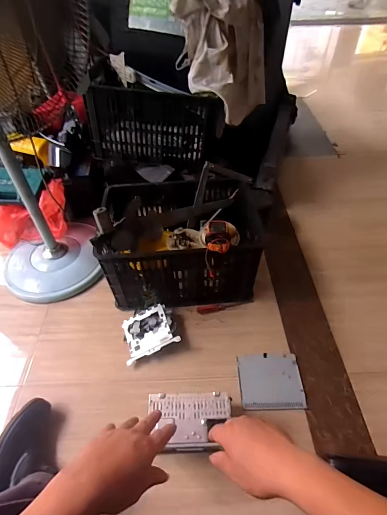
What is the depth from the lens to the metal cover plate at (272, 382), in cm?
86.4
